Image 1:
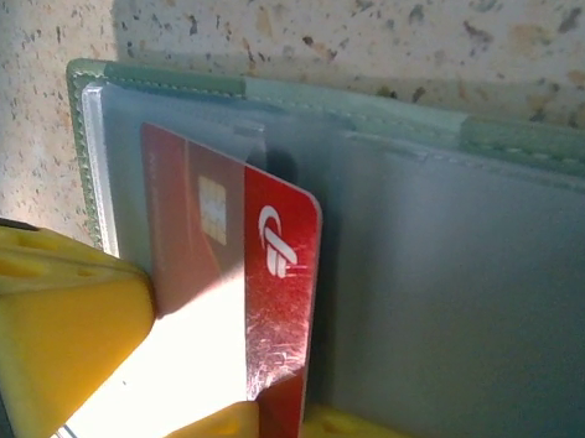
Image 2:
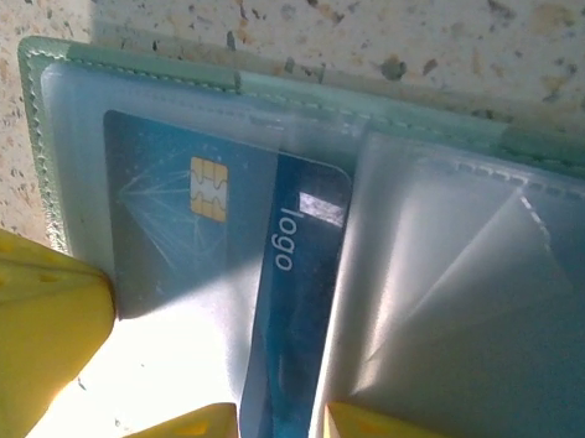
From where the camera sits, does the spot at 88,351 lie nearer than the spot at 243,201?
Nope.
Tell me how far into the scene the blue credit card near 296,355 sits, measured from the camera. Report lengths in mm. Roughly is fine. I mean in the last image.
The blue credit card near 296,355 sits about 88 mm away.
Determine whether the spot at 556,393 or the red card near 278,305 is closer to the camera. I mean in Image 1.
Looks like the spot at 556,393.
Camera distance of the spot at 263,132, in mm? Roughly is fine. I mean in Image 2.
Around 80 mm.
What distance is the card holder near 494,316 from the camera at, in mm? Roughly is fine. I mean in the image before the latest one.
It's 66 mm away.
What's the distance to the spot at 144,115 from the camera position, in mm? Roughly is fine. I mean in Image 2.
The depth is 91 mm.
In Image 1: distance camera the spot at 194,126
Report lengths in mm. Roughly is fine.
Somewhere near 100 mm.
